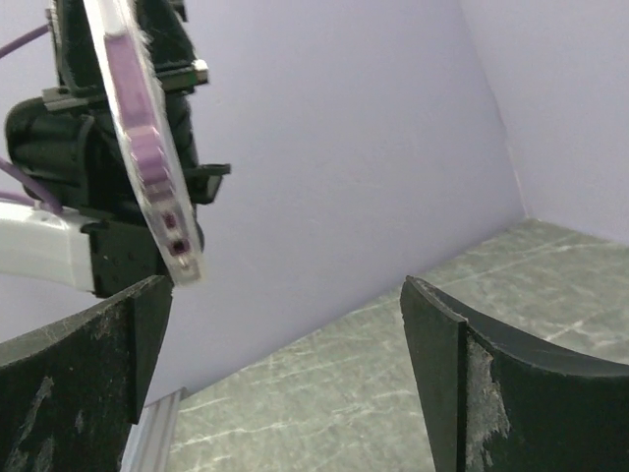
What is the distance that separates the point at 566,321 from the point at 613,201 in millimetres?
200

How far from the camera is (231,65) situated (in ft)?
2.119

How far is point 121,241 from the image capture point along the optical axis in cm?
29.0

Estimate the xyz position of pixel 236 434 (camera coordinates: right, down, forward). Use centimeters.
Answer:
(-11.0, 27.6, 58.9)

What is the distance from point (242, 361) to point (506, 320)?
44.7 cm

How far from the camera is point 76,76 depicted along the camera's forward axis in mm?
188

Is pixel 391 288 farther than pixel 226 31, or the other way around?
pixel 391 288

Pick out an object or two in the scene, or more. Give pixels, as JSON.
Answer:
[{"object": "phone", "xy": [147, 147]}]

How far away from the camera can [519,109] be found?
69.2cm

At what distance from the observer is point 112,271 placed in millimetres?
299

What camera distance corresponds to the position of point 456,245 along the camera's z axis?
78.9 cm

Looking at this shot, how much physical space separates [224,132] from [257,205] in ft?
0.419

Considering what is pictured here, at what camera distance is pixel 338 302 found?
77.1 centimetres

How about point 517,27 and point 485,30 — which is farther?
point 485,30

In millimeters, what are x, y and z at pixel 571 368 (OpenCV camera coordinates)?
(40, 20, 67)

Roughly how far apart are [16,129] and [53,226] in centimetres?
7.0

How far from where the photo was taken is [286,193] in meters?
0.708

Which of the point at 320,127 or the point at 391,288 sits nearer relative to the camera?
the point at 320,127
